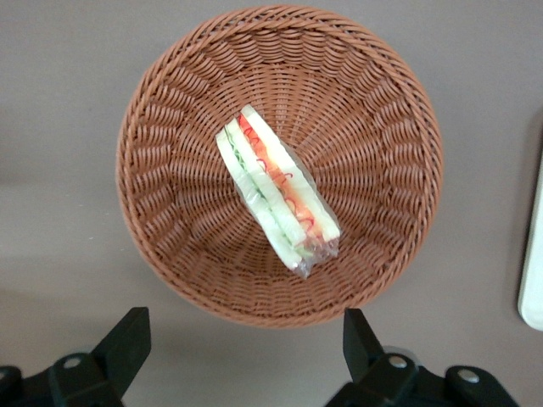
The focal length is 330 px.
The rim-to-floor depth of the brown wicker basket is 0.043 m.
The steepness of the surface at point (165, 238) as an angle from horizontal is 59°.
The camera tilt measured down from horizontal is 75°.
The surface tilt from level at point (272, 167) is 38°.
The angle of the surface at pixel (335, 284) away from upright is 32°.
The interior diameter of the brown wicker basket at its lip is 0.273 m.
